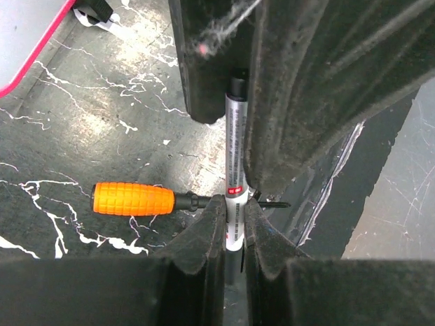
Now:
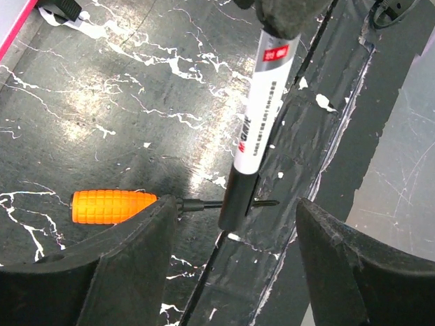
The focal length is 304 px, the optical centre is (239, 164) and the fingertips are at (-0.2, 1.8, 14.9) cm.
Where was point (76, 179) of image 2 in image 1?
[97, 171]
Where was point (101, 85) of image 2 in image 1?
[127, 83]
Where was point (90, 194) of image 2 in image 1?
[111, 186]
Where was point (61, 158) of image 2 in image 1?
[86, 150]
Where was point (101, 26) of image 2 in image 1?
[129, 28]
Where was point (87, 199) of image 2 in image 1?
[108, 190]
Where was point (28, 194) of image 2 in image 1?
[52, 183]
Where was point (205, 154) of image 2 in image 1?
[221, 154]
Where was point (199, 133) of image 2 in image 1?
[216, 133]
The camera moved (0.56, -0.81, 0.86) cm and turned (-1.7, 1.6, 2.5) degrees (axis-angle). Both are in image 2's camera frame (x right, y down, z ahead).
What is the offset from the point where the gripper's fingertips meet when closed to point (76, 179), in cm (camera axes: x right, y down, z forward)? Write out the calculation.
In image 1: (97, 171)
Lens distortion: small, but the point shifts too little to triangulate reliably
Depth by eye ≈ 24.3 cm
Right of the camera ≈ -13.2 cm
Down from the camera ≈ 1.2 cm
Offset = (right, down, depth) - fingertips = (-13.2, 1.2, 24.3) - (-0.2, 1.8, 14.9) = (-13.0, -0.6, 9.4) cm
Would closing now pinch that exact spot? no
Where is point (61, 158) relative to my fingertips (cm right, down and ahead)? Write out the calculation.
In image 1: (86, 150)
Lens distortion: small
Corrected for the turn = (86, 150) rotated by (1.7, -1.6, -2.5) degrees = (74, 148)
Shift in x = 74 - 61 = 13 px
Pixels from centre = 74 - 239 = -165 px
Depth = (focal length · move right - pixels from centre · move ahead) / shift = (304 · 0.56 - (-165) · 0.86) / 13 = (170.24 - (-141.9)) / 13 = 312.14 / 13 = 24.0 cm
Right of the camera = (x - centre x) · depth / focal length = (61 - 239) · 24.0 / 304 = -14.1 cm
Down from the camera = (y - centre y) · depth / focal length = (158 - 164) · 24.0 / 304 = -0.5 cm
Offset = (right, down, depth) - fingertips = (-14.1, -0.5, 24.0) - (-0.2, 1.8, 14.9) = (-13.9, -2.3, 9.1) cm
Would closing now pinch that exact spot? no
